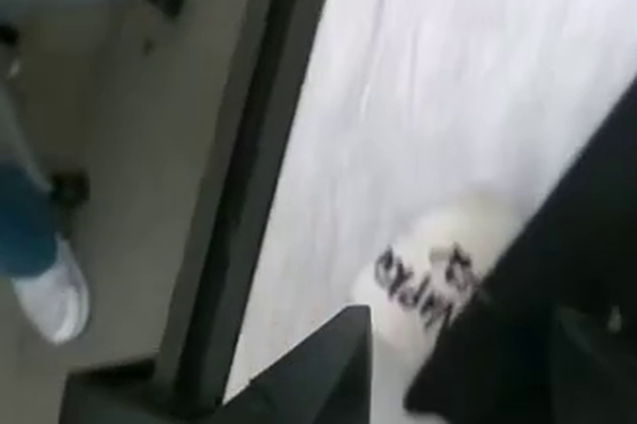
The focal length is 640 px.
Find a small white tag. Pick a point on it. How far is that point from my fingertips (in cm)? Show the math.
Where the fingertips would meet: pixel (466, 328), depth ≈ 10.9 cm
Small white tag: pixel (428, 280), depth ≈ 12.4 cm
Ahead = object depth − fingertip depth = 12.4 − 10.9 = 1.5 cm
Right of the fingertips ≈ -0.6 cm
Down from the fingertips ≈ -0.7 cm
Straight-line distance = √(ahead² + right² + down²) = √(1.5² + (-0.6)² + (-0.7)²) = 1.8 cm
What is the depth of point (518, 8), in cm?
12.3
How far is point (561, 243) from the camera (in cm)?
11.3
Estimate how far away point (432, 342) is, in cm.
12.3
